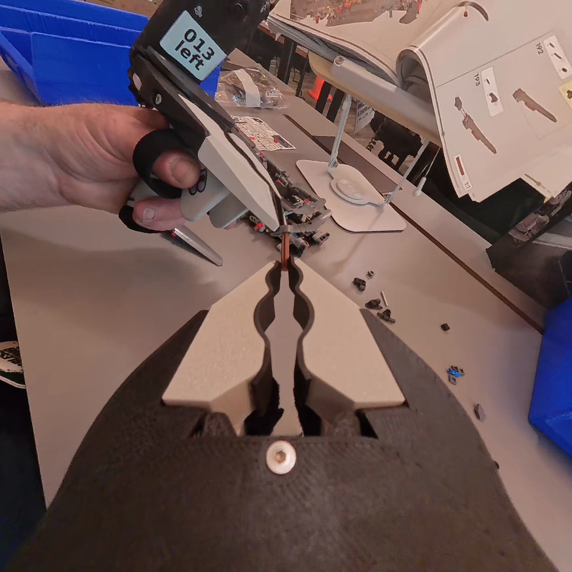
Pixel (569,227): more than 75 centimetres from the lens or not?
Answer: No
Pixel (217,215): more than 13 centimetres from the lens or not?
Answer: Yes
Pixel (130,335): more than 12 centimetres from the lens or not?
Answer: Yes
Pixel (303,54): more than 100 centimetres from the lens or not?
Answer: Yes
Pixel (317,338): more than 20 centimetres from the lens or not?
Answer: No
Pixel (452,48): more than 17 centimetres from the lens or not?
Answer: Yes
From where this photo was taken, how far away is pixel (54,281)? Roughly is fine. Say it as you would aloud.
Answer: Twenty-three centimetres
